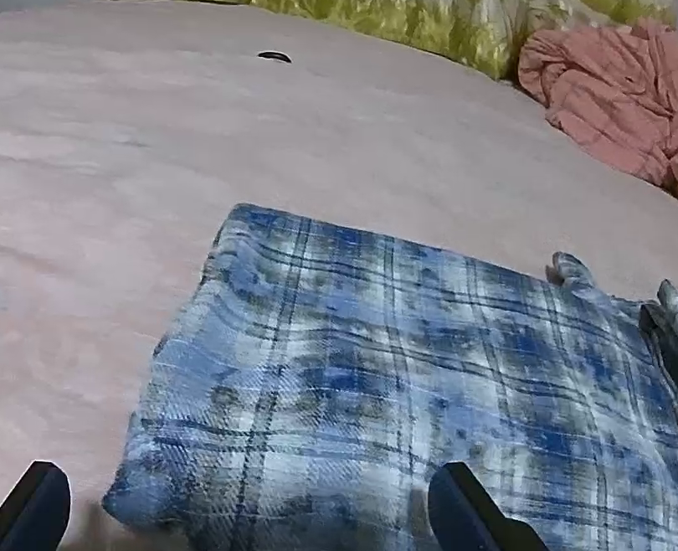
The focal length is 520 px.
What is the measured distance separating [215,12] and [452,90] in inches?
21.80

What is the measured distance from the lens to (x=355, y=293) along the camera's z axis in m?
0.22

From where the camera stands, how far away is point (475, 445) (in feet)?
0.53

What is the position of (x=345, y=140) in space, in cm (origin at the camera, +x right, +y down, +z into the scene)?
(0.9, -13.6, 50.9)

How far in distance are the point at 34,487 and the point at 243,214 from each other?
18.0 centimetres

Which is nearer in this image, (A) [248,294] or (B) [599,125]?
(A) [248,294]

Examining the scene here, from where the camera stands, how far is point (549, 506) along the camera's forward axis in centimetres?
15.2

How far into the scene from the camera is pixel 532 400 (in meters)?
0.19

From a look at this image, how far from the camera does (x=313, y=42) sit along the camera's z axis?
3.148ft

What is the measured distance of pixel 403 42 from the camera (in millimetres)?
1262

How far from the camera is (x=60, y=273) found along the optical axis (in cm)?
23.3

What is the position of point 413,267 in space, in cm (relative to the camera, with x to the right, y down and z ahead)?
(3.7, -0.4, 25.0)

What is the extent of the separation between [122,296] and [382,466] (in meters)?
0.16

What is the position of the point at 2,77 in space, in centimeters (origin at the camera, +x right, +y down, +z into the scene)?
(-36.7, -23.9, 46.3)

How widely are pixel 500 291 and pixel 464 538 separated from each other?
17.6cm

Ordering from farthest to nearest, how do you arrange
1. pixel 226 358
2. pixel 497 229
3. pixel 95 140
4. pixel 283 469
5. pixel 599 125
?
pixel 599 125, pixel 497 229, pixel 95 140, pixel 226 358, pixel 283 469

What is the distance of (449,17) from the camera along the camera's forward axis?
1.20 metres

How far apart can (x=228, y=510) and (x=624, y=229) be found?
0.64 meters

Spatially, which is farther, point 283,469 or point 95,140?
point 95,140

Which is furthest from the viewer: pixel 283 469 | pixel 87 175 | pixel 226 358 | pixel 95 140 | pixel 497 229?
pixel 497 229

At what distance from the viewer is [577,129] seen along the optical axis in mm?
1004

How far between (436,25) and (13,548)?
54.71 inches
